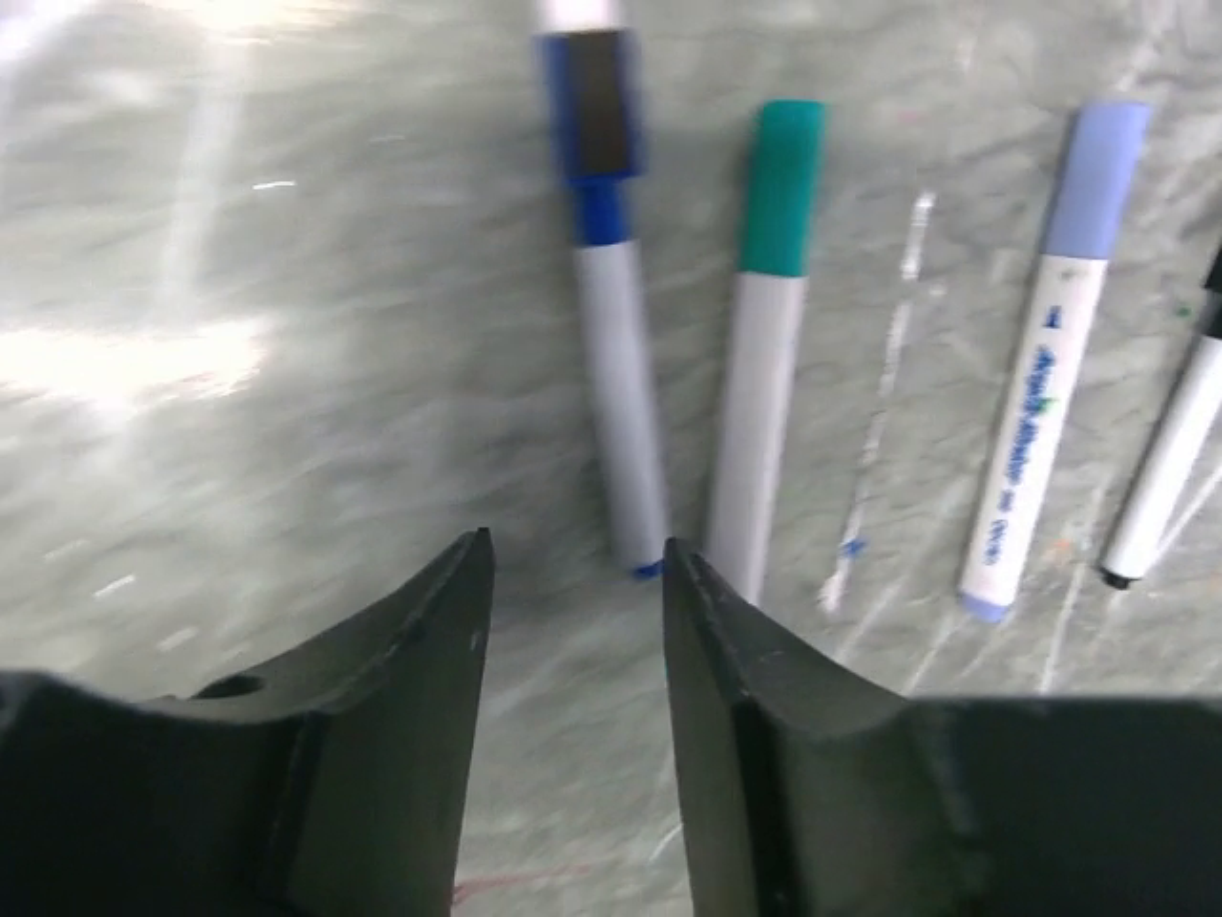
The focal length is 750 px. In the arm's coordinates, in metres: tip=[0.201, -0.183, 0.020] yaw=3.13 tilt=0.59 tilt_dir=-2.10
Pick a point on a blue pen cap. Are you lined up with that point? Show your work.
Blue pen cap: pixel (1110, 128)
Going straight down, the gripper lands at: (563, 525)
Gap right in the picture ≈ 0.111 m
Gap up in the picture ≈ 0.079 m
Picture right, in the arm's axes = (cos(yaw), sin(yaw)) = (cos(3.13), sin(3.13)) = (-1.000, 0.012)
Picture up, in the arm's axes = (-sin(yaw), cos(yaw)) = (-0.012, -1.000)
Move = gap right × picture right + gap up × picture up = 0.111 × (-1.000, 0.012) + 0.079 × (-0.012, -1.000) = (-0.112, -0.078) m
Target = tip + move = (0.201, -0.183) + (-0.112, -0.078) = (0.089, -0.261) m
Distance to move = √((-0.112)² + (-0.078)²) = 0.136 m
Lined up (within 0.02 m)? 0.136 ≥ 0.02, so no
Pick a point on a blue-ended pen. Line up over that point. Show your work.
Blue-ended pen: pixel (583, 37)
Going straight down, the gripper lands at: (563, 525)
Gap right in the picture ≈ 0.001 m
Gap up in the picture ≈ 0.090 m
Picture right, in the arm's axes = (cos(yaw), sin(yaw)) = (cos(3.13), sin(3.13)) = (-1.000, 0.012)
Picture up, in the arm's axes = (-sin(yaw), cos(yaw)) = (-0.012, -1.000)
Move = gap right × picture right + gap up × picture up = 0.001 × (-1.000, 0.012) + 0.090 × (-0.012, -1.000) = (-0.002, -0.090) m
Target = tip + move = (0.201, -0.183) + (-0.002, -0.090) = (0.199, -0.273) m
Distance to move = √((-0.002)² + (-0.090)²) = 0.090 m
Lined up before the move (within 0.02 m)? 0.090 ≥ 0.02, so no
